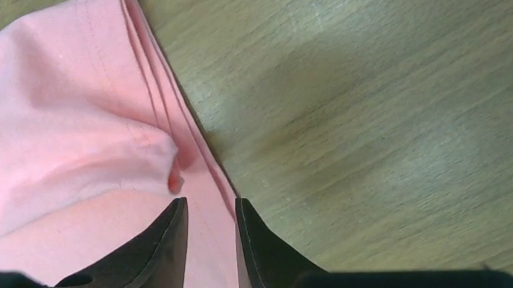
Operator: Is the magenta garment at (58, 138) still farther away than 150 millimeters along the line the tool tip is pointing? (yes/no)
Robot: no
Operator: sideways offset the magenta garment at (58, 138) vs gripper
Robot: It's 0.095 meters to the left.
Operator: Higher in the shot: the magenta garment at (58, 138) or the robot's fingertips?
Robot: The magenta garment at (58, 138) is higher in the shot.
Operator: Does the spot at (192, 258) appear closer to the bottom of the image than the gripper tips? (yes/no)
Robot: Yes.
